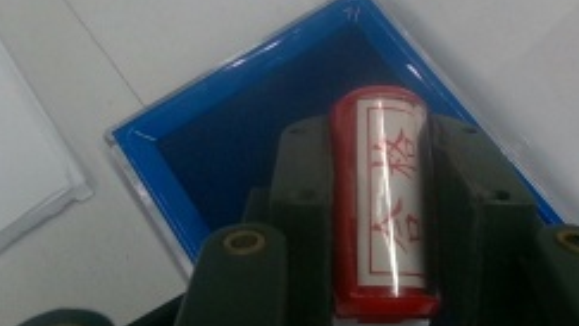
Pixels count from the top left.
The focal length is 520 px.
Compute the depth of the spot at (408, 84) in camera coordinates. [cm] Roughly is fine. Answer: 14 cm.
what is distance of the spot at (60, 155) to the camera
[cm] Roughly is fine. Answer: 15 cm.
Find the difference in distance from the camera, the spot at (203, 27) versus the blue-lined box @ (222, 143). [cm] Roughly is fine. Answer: 3 cm.
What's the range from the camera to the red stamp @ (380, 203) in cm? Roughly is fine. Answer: 9 cm.
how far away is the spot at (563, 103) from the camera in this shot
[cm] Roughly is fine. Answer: 16 cm.
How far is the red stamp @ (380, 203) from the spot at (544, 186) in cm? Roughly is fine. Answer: 8 cm.
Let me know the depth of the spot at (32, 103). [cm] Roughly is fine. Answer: 16 cm.
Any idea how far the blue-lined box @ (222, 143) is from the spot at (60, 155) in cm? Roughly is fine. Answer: 5 cm.
